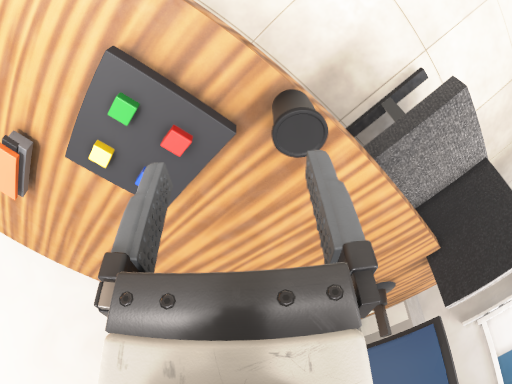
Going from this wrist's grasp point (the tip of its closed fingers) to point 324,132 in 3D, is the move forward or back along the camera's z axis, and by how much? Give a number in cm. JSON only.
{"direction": "forward", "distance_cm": 22.6}

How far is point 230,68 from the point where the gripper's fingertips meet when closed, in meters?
0.30

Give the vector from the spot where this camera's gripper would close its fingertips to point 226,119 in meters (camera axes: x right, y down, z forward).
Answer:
(-0.038, -0.105, 0.282)

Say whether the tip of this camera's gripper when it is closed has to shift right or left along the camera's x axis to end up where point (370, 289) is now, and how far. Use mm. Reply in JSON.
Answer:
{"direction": "right", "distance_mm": 46}

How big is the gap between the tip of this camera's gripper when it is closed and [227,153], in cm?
36.4

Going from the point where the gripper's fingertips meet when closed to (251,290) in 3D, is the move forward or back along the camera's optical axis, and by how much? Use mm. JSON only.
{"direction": "back", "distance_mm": 64}

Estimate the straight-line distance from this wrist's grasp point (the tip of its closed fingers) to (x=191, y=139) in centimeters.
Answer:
29.2

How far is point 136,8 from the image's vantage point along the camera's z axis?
28.6cm

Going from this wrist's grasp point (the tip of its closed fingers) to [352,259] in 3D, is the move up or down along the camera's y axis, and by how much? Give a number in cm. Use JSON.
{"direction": "down", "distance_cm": 3.3}

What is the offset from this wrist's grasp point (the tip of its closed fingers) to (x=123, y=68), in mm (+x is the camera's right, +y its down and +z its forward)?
(-178, -163, 184)

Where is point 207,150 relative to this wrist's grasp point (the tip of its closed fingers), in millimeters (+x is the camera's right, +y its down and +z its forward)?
(-70, -57, 298)

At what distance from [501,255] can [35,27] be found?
134.7cm

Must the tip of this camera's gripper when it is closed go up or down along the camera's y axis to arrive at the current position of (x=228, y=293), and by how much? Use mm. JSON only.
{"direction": "down", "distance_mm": 38}

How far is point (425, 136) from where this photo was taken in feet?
2.38

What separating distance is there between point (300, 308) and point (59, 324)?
1.39 meters

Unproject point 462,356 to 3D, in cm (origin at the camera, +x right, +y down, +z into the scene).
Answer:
(199.1, 158.6, 163.2)

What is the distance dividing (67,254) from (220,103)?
2.564 ft

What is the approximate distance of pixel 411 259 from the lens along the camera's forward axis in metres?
0.86

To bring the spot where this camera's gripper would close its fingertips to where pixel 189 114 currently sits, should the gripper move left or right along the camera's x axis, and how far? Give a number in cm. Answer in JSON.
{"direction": "left", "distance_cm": 9.0}

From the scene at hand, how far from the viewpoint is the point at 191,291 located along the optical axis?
66 mm
